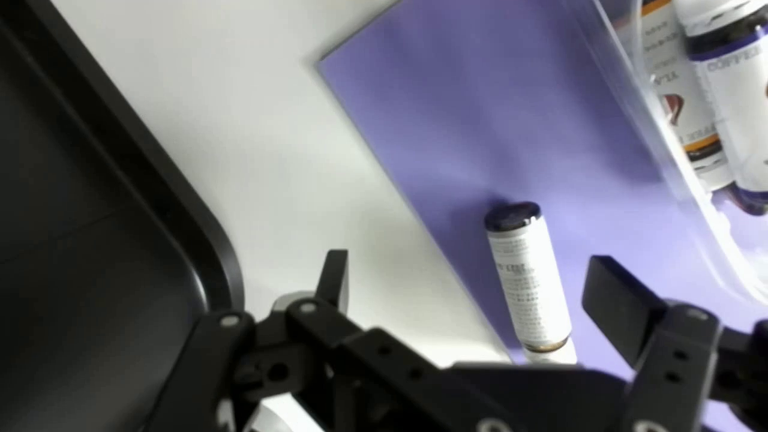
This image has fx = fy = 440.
[INFO] distance from camera to the white-labelled vial at (531, 282) (mm): 180
[INFO] gripper opening for the white-labelled vial at (531, 282) (mm): 23
[INFO] the white-labelled vial at (531, 282) overall length (mm): 66
[INFO] the purple sheet at (420, 108) camera distance (mm): 182
[INFO] straight-line distance the purple sheet at (420, 108) to the white-labelled vial at (531, 282) (mm): 85
